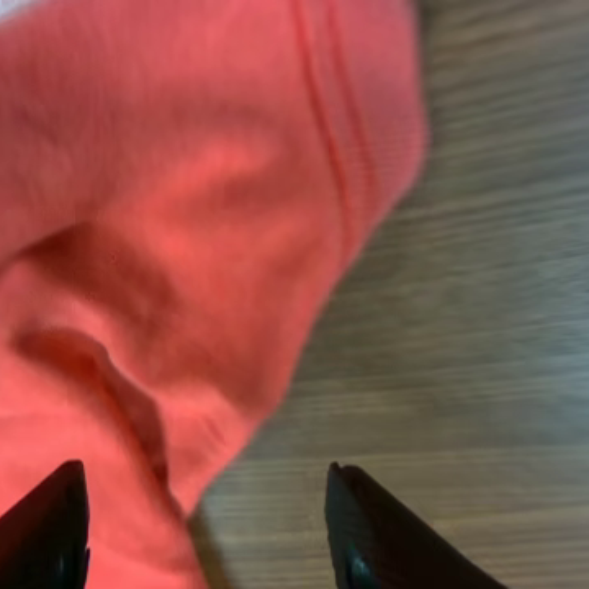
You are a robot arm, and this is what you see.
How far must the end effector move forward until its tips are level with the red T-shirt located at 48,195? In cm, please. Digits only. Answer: 6.2
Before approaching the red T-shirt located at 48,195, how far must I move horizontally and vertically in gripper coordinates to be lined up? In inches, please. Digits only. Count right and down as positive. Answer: [-1.7, -1.5]
